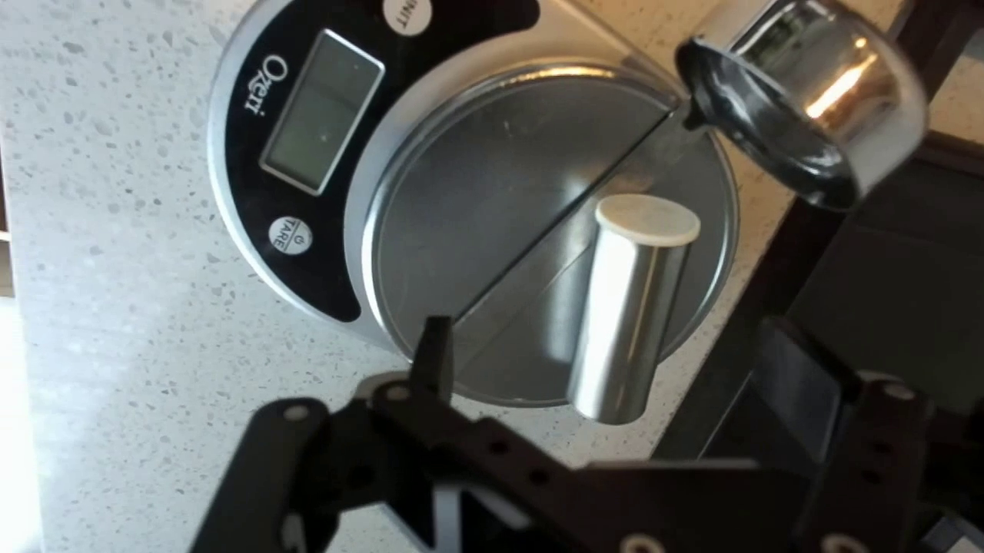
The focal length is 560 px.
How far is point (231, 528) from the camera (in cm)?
8.1
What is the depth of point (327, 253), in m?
0.22
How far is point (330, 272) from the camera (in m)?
0.22
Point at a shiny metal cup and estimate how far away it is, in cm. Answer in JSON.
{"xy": [804, 85], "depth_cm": 12.8}
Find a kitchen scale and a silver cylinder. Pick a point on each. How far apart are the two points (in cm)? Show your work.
Kitchen scale: at (432, 125), depth ~ 18.5 cm
Silver cylinder: at (647, 225), depth ~ 18.3 cm
Gap across the image ~ 7.8 cm
Depth gap = 18.5 - 18.3 = 0.2 cm
Total distance = sqrt(gap across the image**2 + depth gap**2) = sqrt(7.8**2 + 0.2**2) = 7.8 cm
